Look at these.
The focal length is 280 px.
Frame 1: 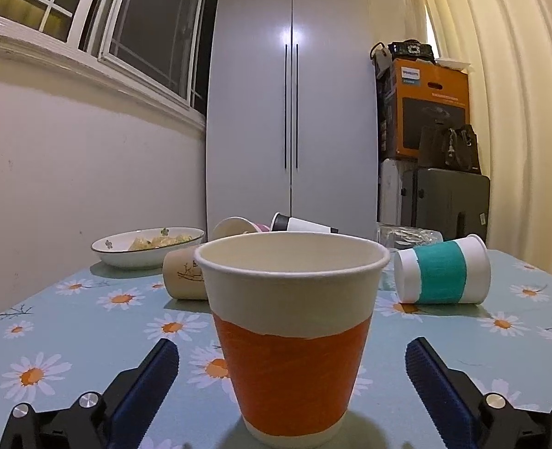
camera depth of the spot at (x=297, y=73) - 151.4 cm
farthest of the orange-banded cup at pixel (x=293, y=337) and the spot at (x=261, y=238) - The spot at (x=261, y=238)
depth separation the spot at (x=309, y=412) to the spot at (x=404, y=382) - 4.9 cm
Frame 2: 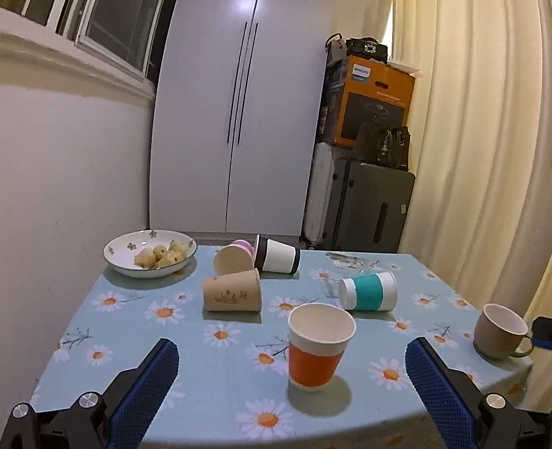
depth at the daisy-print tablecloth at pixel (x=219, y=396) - 27.2 cm
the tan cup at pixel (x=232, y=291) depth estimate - 41.0 cm
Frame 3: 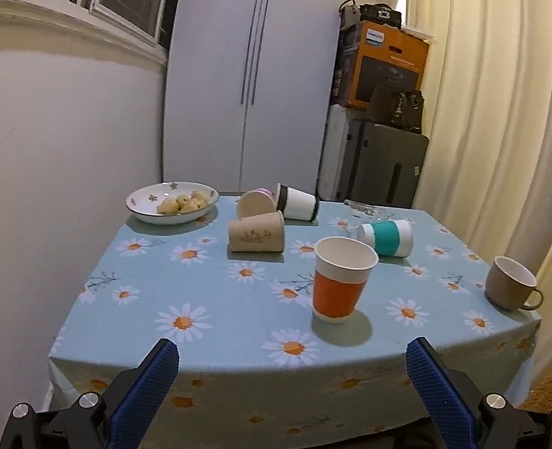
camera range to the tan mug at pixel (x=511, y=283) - 34.9 cm
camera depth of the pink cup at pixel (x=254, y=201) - 53.5 cm
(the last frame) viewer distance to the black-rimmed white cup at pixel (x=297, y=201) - 57.8 cm
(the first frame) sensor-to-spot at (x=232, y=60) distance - 153.6 cm
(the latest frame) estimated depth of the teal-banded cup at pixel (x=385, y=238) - 47.4 cm
